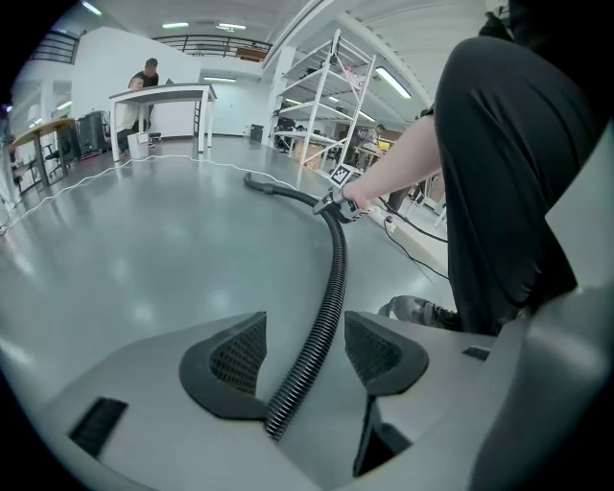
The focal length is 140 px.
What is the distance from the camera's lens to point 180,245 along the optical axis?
0.967 ft

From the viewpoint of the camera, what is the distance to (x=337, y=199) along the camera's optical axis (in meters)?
0.41

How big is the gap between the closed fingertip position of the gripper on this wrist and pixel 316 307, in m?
0.19

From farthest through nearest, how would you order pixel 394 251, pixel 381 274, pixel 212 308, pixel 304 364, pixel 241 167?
pixel 241 167 → pixel 394 251 → pixel 381 274 → pixel 212 308 → pixel 304 364

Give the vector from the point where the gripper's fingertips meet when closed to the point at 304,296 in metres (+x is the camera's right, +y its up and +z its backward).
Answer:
(-0.013, -0.058, -0.181)

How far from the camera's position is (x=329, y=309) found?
9.98 inches

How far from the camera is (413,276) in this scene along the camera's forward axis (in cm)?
43.0

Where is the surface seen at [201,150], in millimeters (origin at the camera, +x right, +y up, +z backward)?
(-1153, 1028, -1220)

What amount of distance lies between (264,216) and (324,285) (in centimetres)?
31.5

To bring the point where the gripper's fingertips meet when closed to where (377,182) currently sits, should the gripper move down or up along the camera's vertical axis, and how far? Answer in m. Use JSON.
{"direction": "up", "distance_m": 0.201}

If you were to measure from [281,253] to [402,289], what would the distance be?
36.4 centimetres

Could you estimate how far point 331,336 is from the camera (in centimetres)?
21.7

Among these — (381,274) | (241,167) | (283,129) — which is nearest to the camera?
(381,274)

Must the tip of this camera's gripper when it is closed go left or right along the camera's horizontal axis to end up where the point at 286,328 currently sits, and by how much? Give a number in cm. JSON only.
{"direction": "left", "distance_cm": 4.4}

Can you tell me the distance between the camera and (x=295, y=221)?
51.5 centimetres

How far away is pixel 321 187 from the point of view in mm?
963

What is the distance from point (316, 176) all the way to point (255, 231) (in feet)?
3.26

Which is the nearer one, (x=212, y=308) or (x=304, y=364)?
(x=304, y=364)

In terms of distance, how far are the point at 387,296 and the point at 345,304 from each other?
0.431 feet

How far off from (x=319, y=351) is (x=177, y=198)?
677mm

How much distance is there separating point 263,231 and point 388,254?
443 mm

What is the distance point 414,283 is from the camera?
0.41 m

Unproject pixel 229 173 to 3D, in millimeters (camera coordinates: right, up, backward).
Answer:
(-474, 433, -778)

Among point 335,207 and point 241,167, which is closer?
point 335,207

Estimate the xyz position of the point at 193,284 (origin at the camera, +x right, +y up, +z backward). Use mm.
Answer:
(-225, -81, -238)

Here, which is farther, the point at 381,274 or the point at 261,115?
the point at 261,115

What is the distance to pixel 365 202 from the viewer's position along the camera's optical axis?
0.37 metres
